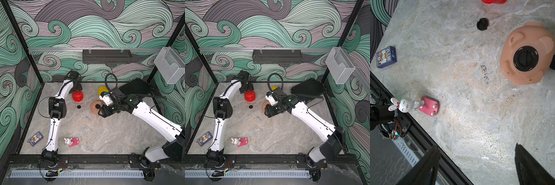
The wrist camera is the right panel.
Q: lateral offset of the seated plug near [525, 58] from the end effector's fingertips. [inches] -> 3.7 inches right, more or less.
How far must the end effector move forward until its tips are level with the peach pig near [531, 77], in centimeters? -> Around 12.8 centimeters to go.
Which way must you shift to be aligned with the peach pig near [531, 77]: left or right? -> Right for the peach pig near [531, 77].
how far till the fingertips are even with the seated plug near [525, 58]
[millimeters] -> 142 millimeters more.
